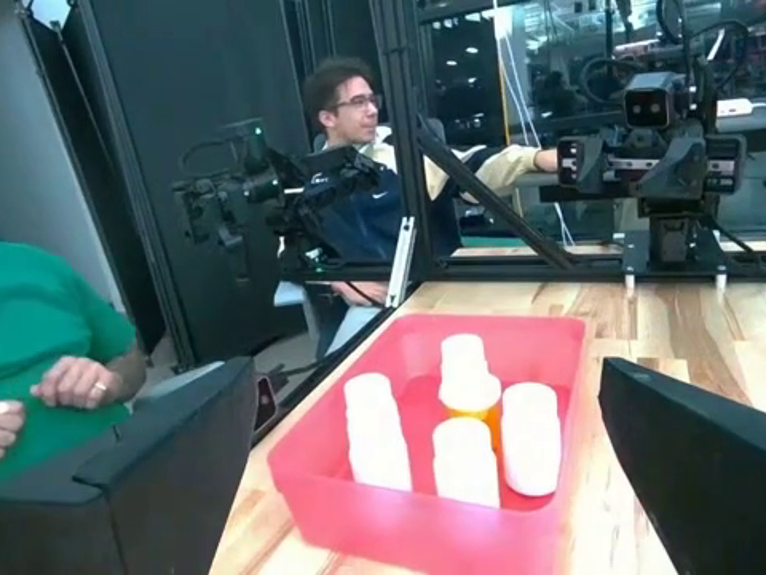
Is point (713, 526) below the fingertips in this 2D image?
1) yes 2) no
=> 1)
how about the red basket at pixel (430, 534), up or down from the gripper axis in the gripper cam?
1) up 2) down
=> 2)
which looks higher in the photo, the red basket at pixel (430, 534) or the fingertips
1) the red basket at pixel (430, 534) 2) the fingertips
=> 2)
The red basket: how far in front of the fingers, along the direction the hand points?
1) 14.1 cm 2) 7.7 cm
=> 1)
